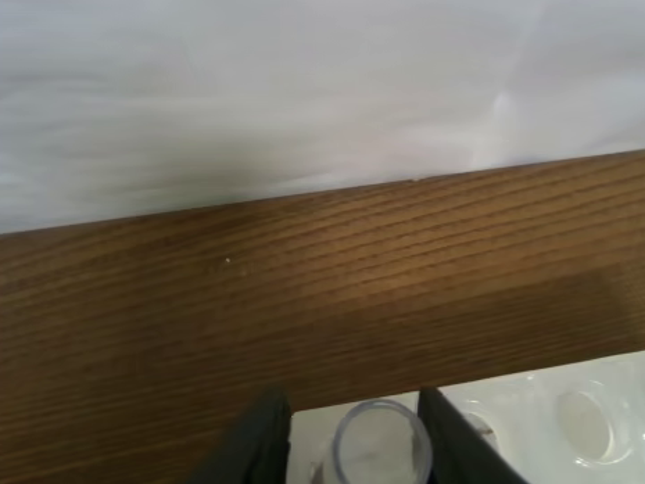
### What's the range from the camera to the point at x=440, y=232?
0.249 m

### Range to the point at x=462, y=325?
0.219 m

### how much farther is the point at x=226, y=89 compared to the point at x=200, y=21
0.027 m

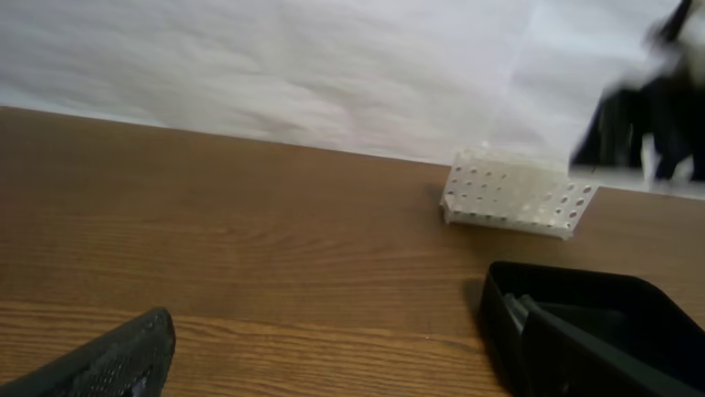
### What's the range from the camera to the point at x=432, y=109?
0.600 m

### Range to the point at x=133, y=106?
0.589 m

### how much farther is the point at x=114, y=184 compared to the point at x=120, y=315
0.154 m

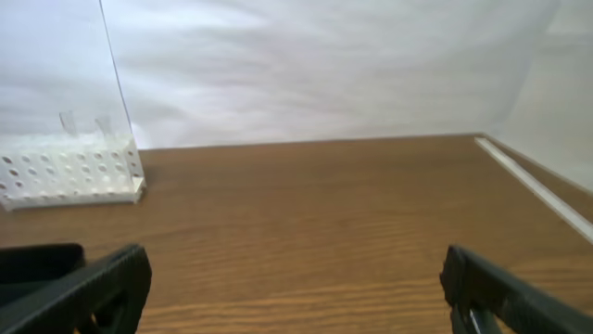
### What's the range from the camera to the point at x=544, y=247?
0.373 m

### Range to the point at x=287, y=237?
0.382 m

### how much farther is the point at x=125, y=175 compared to the point at x=356, y=276
0.099 m

